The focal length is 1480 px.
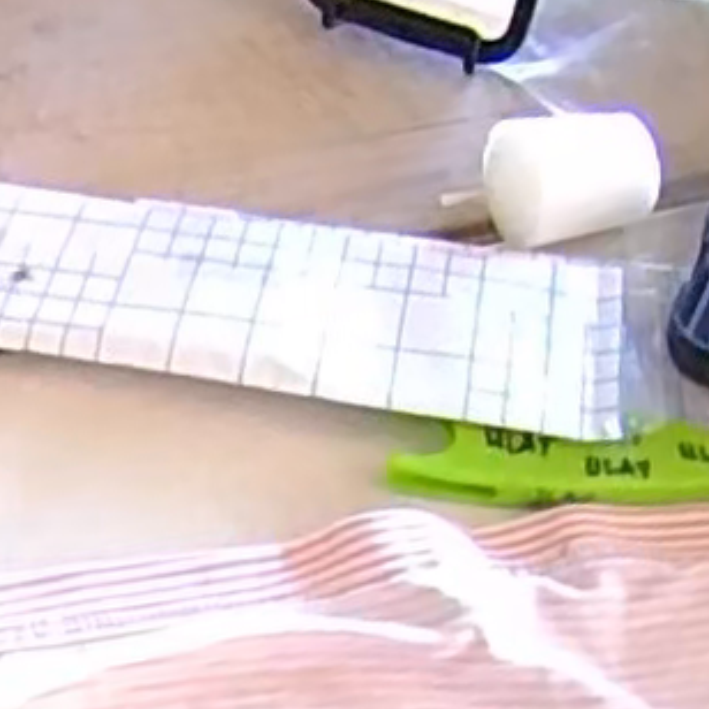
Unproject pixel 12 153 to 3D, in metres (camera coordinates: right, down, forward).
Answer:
(-0.109, -0.064, 0.462)

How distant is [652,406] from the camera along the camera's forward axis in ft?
1.31

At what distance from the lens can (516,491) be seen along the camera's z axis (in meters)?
0.39

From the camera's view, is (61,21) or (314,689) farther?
(61,21)

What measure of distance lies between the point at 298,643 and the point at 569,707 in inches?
2.49

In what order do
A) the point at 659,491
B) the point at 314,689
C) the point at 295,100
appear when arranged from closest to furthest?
the point at 314,689 → the point at 659,491 → the point at 295,100

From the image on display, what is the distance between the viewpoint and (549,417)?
1.297 feet

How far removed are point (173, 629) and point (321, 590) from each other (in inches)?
1.44

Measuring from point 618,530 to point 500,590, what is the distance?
0.122 ft

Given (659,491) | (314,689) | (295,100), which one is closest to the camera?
(314,689)

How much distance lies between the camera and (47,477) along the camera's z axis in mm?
379

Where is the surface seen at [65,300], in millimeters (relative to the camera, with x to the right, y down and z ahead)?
(-80, -15, 406)

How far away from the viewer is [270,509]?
379 mm

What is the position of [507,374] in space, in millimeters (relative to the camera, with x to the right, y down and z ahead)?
(40, 5, 401)

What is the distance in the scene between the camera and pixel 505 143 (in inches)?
17.55

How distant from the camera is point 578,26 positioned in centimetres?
52.8

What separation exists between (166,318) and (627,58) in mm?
205

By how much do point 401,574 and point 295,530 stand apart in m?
0.03

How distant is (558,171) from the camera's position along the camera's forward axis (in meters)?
0.45

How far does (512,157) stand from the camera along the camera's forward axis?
44.6 cm

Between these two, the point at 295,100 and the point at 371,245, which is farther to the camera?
the point at 295,100

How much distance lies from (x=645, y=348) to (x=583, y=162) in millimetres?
67

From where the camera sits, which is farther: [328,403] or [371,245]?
[371,245]
